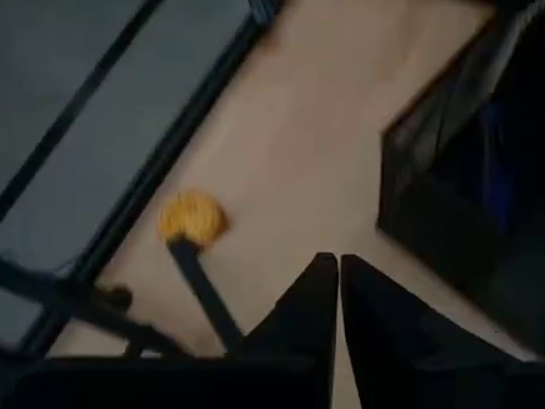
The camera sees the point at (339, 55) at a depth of 45.6 cm.
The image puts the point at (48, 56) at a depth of 166.2 cm.
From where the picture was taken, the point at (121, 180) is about 136.8 cm away.
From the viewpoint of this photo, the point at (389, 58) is 44.0 cm away.
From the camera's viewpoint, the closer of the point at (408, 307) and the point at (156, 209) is the point at (408, 307).
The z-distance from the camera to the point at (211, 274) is 39.7 cm.
